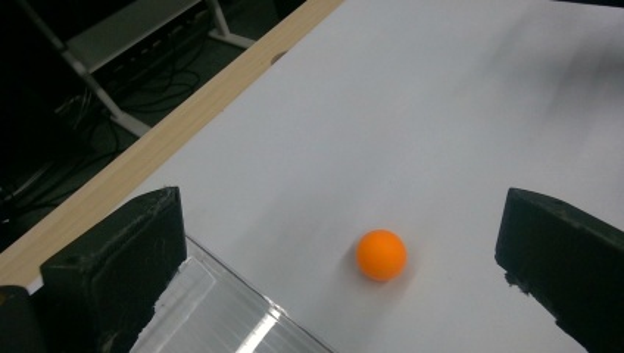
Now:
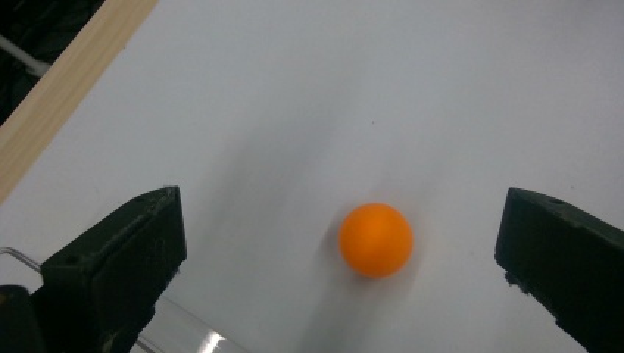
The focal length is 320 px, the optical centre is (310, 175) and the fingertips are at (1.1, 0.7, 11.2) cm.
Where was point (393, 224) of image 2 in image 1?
[393, 243]
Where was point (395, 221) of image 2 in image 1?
[394, 241]
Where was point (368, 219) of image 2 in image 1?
[375, 238]
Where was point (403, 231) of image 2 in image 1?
[400, 249]
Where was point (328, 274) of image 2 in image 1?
[345, 279]
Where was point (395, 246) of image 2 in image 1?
[393, 257]
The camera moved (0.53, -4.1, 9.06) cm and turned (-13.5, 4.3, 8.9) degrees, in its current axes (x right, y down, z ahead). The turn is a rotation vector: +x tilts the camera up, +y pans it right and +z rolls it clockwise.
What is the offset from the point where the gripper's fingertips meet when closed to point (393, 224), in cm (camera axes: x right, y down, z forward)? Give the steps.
Same point in image 1: (393, 243)
Lens distortion: small
With the camera's turn undone = (393, 243) rotated by (13.5, -4.3, -8.9) degrees = (370, 155)
Disparity in y = 155 - 224 = -69 px
Pixels from centre = 155 - 175 = -20 px
Depth = (focal length * move down - pixels from centre * move ahead) / disparity = (320 * (-4.1) - (-20) * 9.06) / (-69) = (-1312 - (-181.2)) / (-69) = -1130.8 / (-69) = 16.4 cm
Right of the camera = (x - centre x) * depth / focal length = (393 - 310) * 16.4 / 320 = 4.3 cm
Down from the camera = (y - centre y) * depth / focal length = (224 - 175) * 16.4 / 320 = 2.5 cm
From the fingertips = (right, down, depth) - fingertips = (4.3, 2.5, 16.4) - (1.1, 0.7, 11.2) = (3.2, 1.8, 5.2) cm
Is that point where the fingertips would close? no
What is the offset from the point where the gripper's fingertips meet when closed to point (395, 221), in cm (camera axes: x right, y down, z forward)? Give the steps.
Same point in image 1: (394, 241)
Lens distortion: small
With the camera's turn undone = (394, 241) rotated by (13.5, -4.3, -8.9) degrees = (371, 153)
Disparity in y = 153 - 221 = -68 px
Pixels from centre = 153 - 175 = -22 px
Depth = (focal length * move down - pixels from centre * move ahead) / disparity = (320 * (-4.1) - (-22) * 9.06) / (-68) = (-1312 - (-199.32)) / (-68) = -1112.68 / (-68) = 16.4 cm
Right of the camera = (x - centre x) * depth / focal length = (395 - 310) * 16.4 / 320 = 4.4 cm
Down from the camera = (y - centre y) * depth / focal length = (221 - 175) * 16.4 / 320 = 2.4 cm
From the fingertips = (right, down, depth) - fingertips = (4.4, 2.4, 16.4) - (1.1, 0.7, 11.2) = (3.3, 1.7, 5.2) cm
Is that point where the fingertips would close? no
